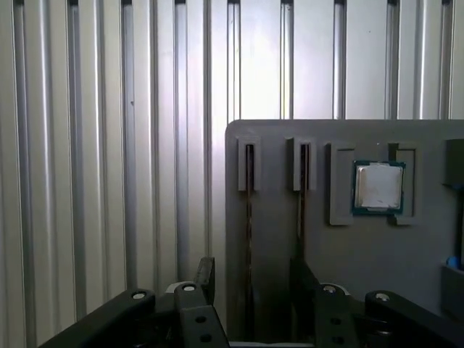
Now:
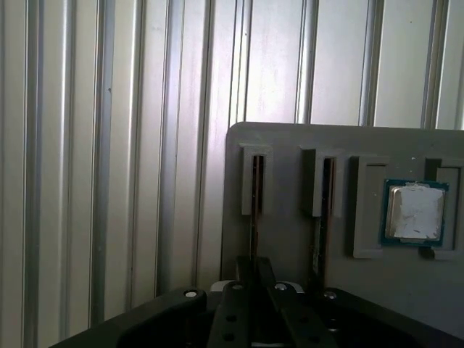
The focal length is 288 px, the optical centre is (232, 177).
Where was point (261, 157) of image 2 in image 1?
[251, 146]
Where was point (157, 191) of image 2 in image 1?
[173, 180]
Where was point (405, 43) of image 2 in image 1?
[366, 50]
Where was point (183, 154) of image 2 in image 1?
[193, 150]
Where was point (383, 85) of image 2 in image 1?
[351, 85]
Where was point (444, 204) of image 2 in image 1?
[402, 179]
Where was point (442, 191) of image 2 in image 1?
[400, 169]
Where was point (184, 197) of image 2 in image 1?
[195, 184]
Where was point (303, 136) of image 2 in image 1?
[286, 129]
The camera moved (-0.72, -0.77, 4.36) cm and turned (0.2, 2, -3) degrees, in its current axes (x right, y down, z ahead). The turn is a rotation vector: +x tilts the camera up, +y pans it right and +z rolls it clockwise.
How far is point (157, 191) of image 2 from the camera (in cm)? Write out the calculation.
Match in image 1: (173, 180)
Lens distortion: small
Without the rotation = (173, 180) rotated by (-0.2, -2, 3) degrees = (162, 178)
Disparity in y = 178 − 191 = -13 px
Pixels from centre = 178 − 177 = 1 px
Depth = (focal length × move down − pixels from centre × move ahead) ÷ disparity = (288 × (-0.77) − 1 × 4.36) ÷ (-13) = (-221.76 − 4.36) ÷ (-13) = -226.12 ÷ (-13) = 17.4 cm
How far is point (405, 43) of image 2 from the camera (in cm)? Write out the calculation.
Match in image 1: (366, 50)
Lens distortion: small
Without the rotation = (366, 50) rotated by (-0.2, -2, 3) degrees = (360, 60)
Disparity in x = 360 − 405 = -45 px
Pixels from centre = 360 − 232 = 128 px
Depth = (focal length × move right − pixels from centre × move ahead) ÷ disparity = (288 × (-0.72) − 128 × 4.36) ÷ (-45) = (-207.36 − 558.08) ÷ (-45) = -765.44 ÷ (-45) = 17.0 cm
